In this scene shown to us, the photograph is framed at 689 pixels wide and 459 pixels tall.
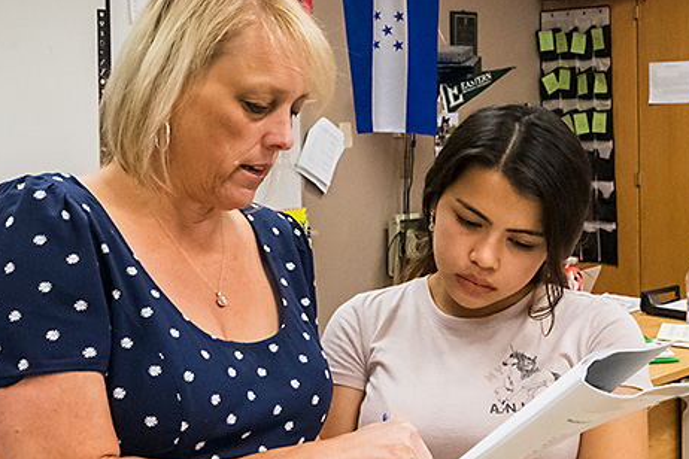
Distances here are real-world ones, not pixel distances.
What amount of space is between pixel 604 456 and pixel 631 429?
0.07 m

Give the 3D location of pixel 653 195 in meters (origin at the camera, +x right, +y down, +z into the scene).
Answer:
(1.76, -0.19, 5.74)

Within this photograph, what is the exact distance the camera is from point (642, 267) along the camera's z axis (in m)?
5.84

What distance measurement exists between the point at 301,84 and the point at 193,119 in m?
0.15

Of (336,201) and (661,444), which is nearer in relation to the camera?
(661,444)

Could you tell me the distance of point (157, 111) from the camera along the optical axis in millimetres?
1063

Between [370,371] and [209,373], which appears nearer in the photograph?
[209,373]

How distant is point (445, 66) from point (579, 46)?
1.20 metres

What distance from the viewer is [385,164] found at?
527cm

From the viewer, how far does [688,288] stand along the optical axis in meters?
3.56

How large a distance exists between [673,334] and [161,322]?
2.70 metres

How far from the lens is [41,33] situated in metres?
3.90

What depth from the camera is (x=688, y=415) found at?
3.34 m

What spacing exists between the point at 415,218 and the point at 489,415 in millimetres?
3860

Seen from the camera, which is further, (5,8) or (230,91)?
(5,8)

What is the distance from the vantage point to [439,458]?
4.93 feet

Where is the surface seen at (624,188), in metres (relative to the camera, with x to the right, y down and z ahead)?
(1.64, -0.24, 5.90)

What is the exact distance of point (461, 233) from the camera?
1548mm

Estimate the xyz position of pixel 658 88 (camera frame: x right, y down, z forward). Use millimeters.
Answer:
(1752, -786, 5638)

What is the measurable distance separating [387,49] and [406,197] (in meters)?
1.01

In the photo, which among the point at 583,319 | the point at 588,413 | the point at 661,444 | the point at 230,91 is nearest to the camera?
the point at 588,413

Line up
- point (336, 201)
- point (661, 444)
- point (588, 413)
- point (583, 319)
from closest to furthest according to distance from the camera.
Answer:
point (588, 413), point (583, 319), point (661, 444), point (336, 201)

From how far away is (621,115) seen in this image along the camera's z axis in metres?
5.85
